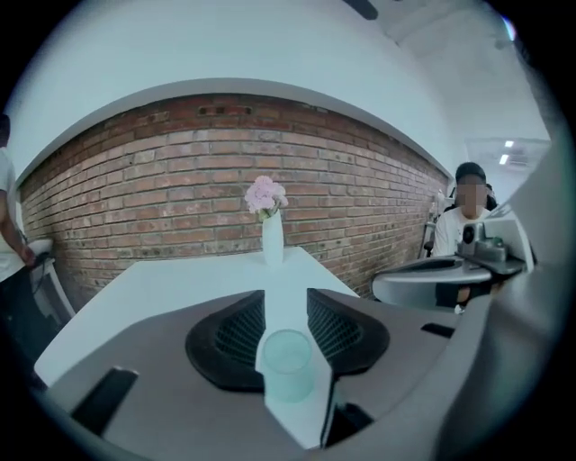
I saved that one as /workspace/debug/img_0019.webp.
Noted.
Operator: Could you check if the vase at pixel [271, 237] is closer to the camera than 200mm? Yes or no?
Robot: No
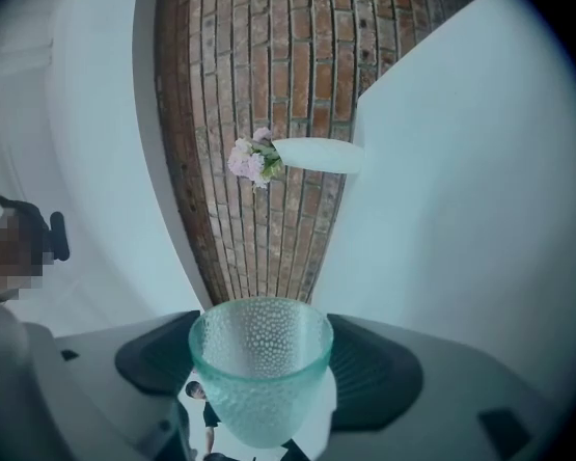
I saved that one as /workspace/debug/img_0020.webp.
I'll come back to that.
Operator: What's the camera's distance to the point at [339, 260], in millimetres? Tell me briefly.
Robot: Around 421mm.
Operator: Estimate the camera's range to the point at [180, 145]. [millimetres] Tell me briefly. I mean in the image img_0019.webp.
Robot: 414mm or so.
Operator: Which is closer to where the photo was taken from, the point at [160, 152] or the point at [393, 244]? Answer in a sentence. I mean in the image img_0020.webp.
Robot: Pretty sure it's the point at [393, 244].
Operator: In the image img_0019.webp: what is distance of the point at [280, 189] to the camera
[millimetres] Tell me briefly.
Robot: 402mm, roughly.
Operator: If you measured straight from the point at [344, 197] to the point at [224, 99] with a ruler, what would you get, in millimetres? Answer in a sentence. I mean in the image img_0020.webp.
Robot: I'd say 492mm.
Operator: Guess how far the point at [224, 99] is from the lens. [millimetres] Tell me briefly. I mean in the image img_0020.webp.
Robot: Approximately 402mm.
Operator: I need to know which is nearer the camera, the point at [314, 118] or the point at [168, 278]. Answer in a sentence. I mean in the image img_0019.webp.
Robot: That would be the point at [168, 278].
